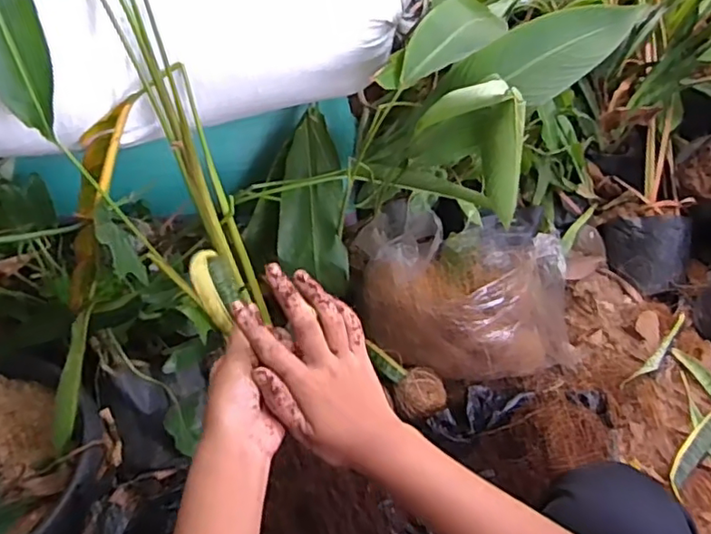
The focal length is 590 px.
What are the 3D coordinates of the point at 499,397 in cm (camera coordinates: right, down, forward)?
(23.6, 21.1, 94.8)

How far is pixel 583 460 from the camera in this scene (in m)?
0.882

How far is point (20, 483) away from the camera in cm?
83.7

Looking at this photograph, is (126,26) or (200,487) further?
(126,26)

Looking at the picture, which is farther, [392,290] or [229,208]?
[392,290]

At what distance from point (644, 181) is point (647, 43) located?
319 millimetres

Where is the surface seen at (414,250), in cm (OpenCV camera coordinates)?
(9.6, -2.6, 91.5)

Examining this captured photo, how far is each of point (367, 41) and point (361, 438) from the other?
525 mm

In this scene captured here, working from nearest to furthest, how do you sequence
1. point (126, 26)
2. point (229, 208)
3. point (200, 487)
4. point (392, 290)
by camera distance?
point (200, 487), point (126, 26), point (229, 208), point (392, 290)

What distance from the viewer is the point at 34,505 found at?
849 mm

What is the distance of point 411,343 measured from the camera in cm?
94.8

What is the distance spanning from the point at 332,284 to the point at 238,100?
0.332m

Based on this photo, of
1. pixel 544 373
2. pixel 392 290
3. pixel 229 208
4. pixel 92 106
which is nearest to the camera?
pixel 92 106

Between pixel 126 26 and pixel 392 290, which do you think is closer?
pixel 126 26

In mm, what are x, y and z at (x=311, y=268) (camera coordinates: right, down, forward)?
(-65, 2, 936)

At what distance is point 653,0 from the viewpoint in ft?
4.078

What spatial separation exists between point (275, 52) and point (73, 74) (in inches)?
8.90

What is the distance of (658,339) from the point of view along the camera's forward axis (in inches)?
40.75

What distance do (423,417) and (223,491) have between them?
0.552 metres

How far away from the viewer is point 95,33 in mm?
673

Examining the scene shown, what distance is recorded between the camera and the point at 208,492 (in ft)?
1.380

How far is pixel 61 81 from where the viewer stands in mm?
678

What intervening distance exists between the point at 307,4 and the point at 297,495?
2.231 ft
